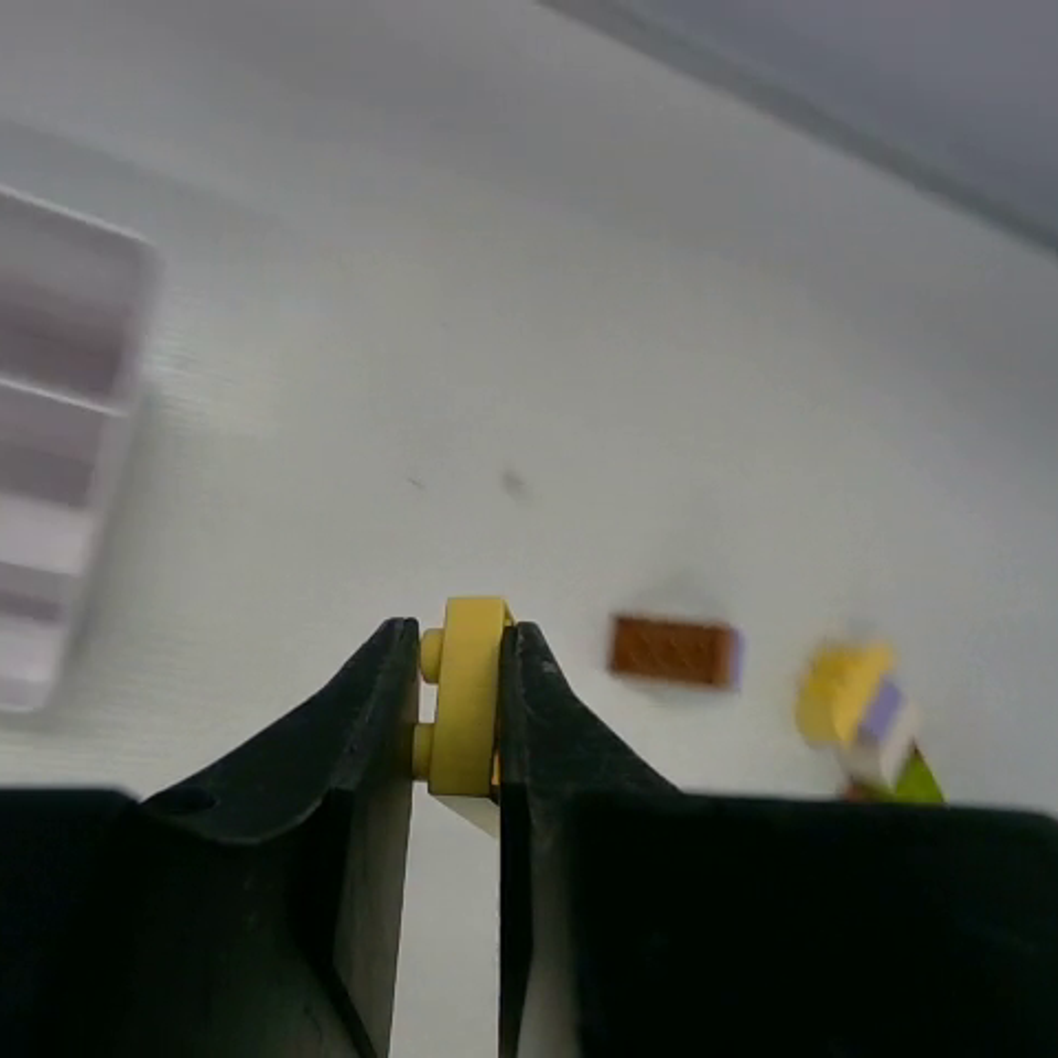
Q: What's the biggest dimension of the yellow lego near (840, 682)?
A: It comes to about 6.1 cm.
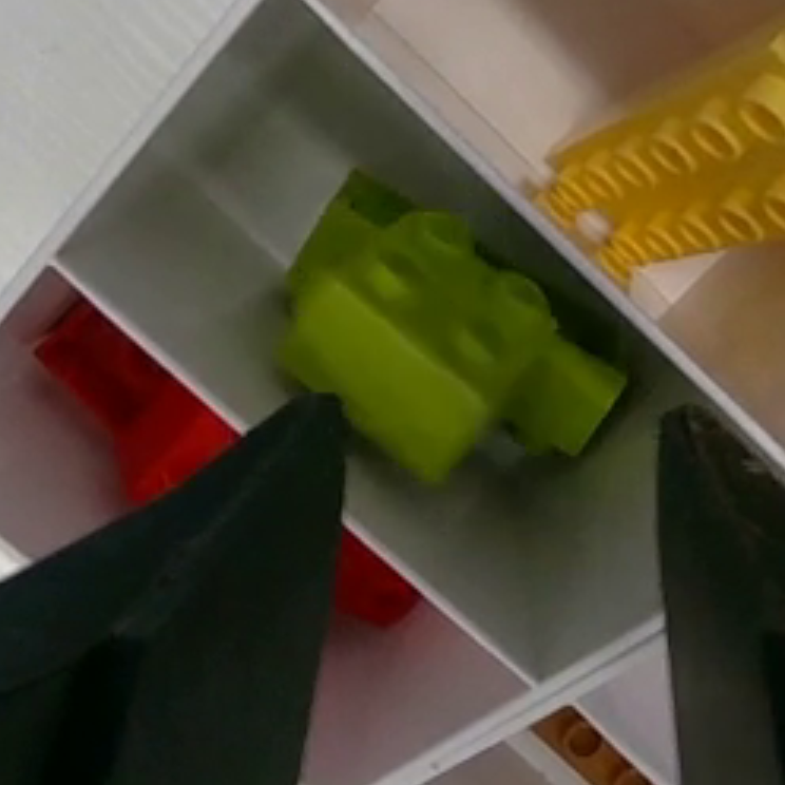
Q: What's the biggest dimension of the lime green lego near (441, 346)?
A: It comes to about 6.2 cm.
